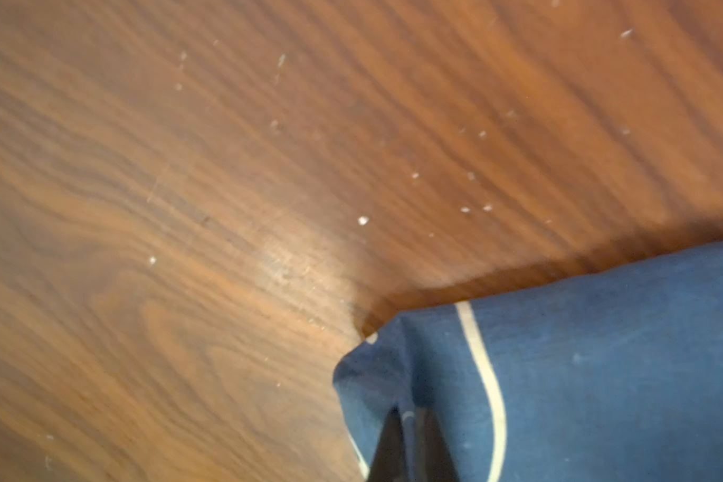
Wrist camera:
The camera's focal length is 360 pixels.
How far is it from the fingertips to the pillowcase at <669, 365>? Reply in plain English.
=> The distance separating the pillowcase at <669, 365> from the fingertips is 100 millimeters.
